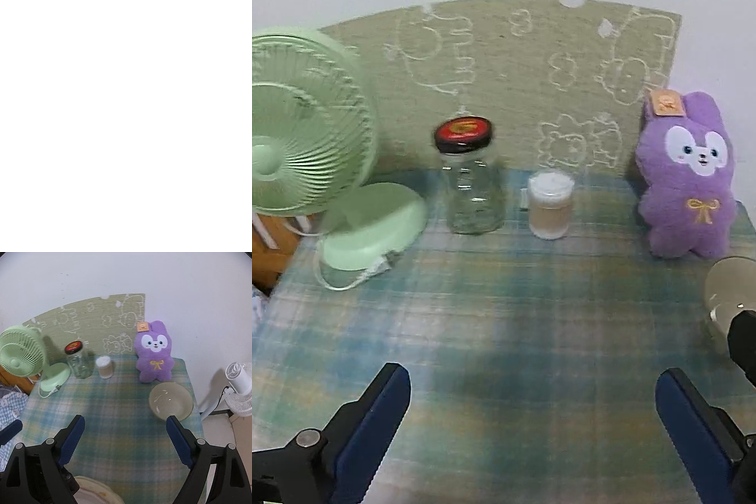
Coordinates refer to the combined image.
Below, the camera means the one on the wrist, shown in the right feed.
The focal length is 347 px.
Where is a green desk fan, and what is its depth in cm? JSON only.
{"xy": [285, 121], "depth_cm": 21.7}
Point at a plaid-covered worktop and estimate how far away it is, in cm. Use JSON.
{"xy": [504, 319], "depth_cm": 37.0}
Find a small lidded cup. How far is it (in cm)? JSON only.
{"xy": [550, 206], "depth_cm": 40.5}
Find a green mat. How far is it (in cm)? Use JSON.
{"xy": [517, 71], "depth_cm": 40.3}
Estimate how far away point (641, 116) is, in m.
0.438
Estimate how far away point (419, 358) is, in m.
0.340
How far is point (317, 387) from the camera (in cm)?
31.0
